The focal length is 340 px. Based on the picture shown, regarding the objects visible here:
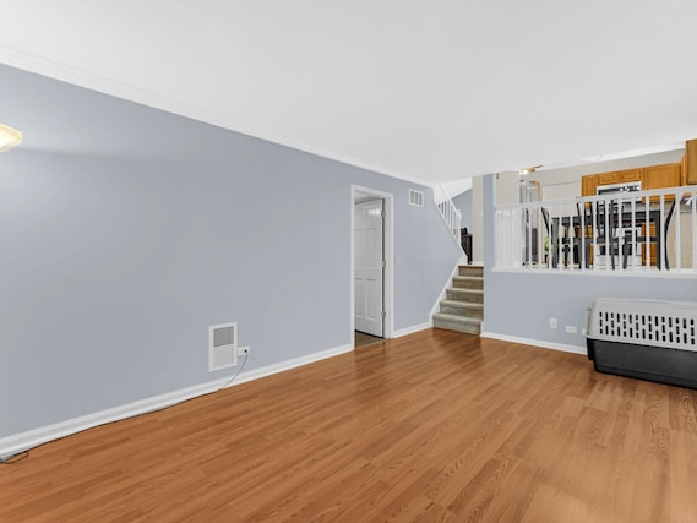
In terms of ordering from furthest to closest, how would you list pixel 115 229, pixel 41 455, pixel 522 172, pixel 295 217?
pixel 522 172, pixel 295 217, pixel 115 229, pixel 41 455

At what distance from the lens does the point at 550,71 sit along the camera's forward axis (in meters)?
2.24

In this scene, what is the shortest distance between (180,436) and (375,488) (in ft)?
4.52

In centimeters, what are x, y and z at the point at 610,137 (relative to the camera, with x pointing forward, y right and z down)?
(344, 271, -128)

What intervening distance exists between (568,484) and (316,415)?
5.30ft

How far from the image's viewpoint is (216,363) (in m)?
3.06

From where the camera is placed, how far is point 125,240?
2574mm

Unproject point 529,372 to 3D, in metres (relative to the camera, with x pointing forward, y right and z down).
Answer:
(3.44, 1.86, 1.14)

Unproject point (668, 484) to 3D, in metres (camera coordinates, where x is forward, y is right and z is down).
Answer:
(1.73, 1.66, 1.16)

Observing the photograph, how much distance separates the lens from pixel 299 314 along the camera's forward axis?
3729 mm

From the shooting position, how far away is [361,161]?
438 cm

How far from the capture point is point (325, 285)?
4011 millimetres

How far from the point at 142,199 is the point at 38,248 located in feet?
2.33

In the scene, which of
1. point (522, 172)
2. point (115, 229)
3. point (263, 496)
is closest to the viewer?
point (263, 496)

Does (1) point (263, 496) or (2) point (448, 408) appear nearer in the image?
(1) point (263, 496)

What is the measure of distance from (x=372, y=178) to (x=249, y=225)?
6.70 feet

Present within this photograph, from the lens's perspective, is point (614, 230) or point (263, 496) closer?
point (263, 496)

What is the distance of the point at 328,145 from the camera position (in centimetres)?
377

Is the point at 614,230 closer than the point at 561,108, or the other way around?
the point at 561,108

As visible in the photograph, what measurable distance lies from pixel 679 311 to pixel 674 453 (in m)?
1.66

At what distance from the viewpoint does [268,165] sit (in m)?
3.45

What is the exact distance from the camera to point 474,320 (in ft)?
17.1

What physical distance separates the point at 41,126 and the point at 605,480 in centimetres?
395
